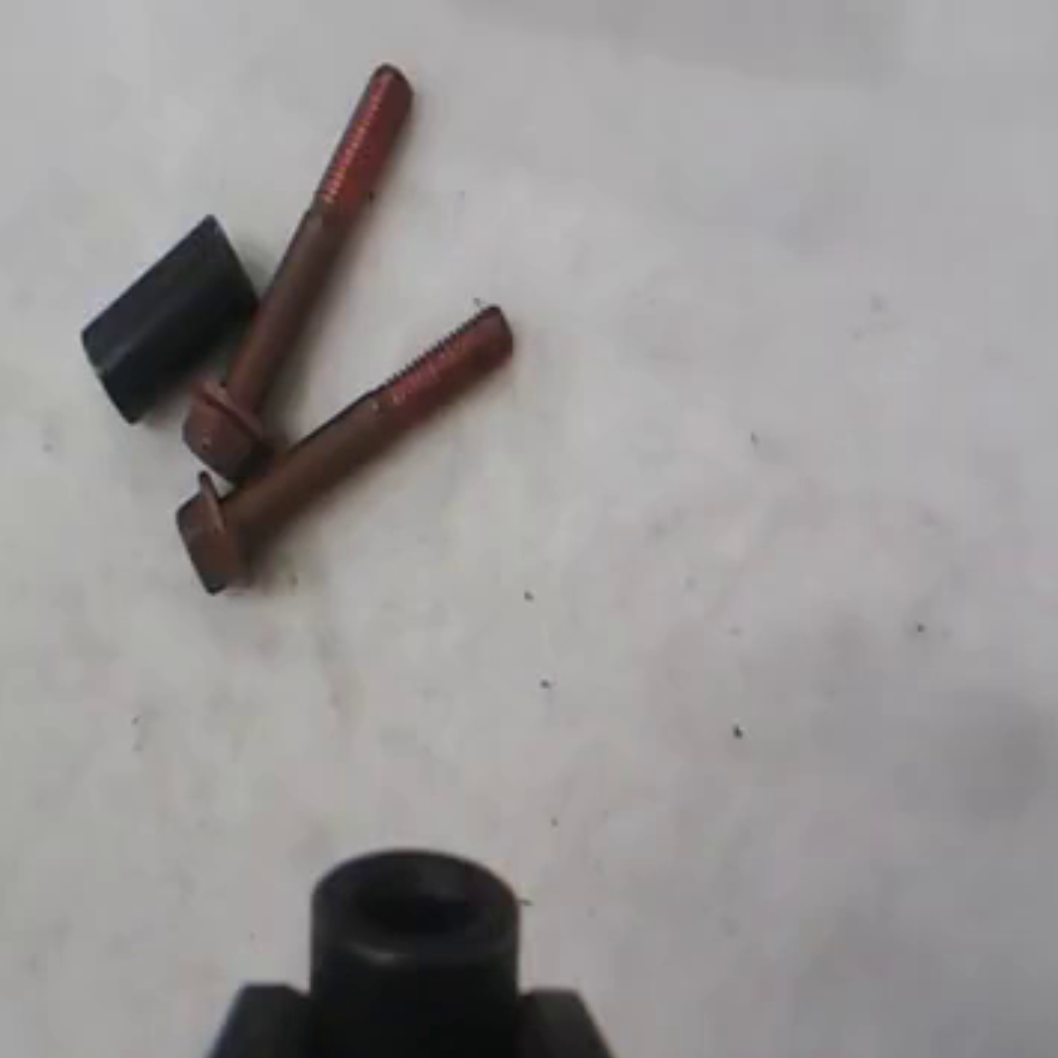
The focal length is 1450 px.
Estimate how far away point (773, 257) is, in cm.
26.0
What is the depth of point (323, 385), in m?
0.267
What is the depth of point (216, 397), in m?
0.259
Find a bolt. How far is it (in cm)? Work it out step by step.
Pixel: (227, 439)
Edges: (214, 469), (376, 69)
Span in pixels = √((376 − 214)² + (469 − 69)²) = 432 px
Physical span ≈ 7.9 cm
Depth = focal length × physical span / span in pixels = 1450 × 7.9 / 432 = 26.5 cm
